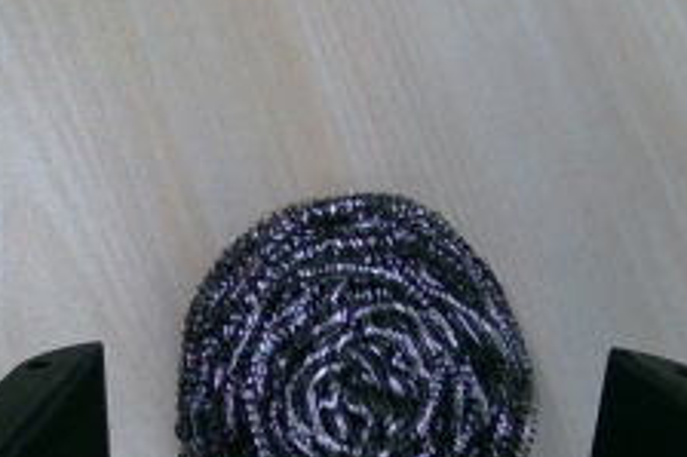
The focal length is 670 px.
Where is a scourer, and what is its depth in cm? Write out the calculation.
Pixel: (357, 378)
Edge pixels: (179, 380), (532, 380)
Apparent span = 532 - 179 = 353 px
Actual span ~ 5.5 cm
Distance from the camera = focal length * actual span / apparent span = 670 * 5.5 / 353 = 10.4 cm
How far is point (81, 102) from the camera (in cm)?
14.2
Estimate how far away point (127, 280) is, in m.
0.140
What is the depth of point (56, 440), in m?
0.078
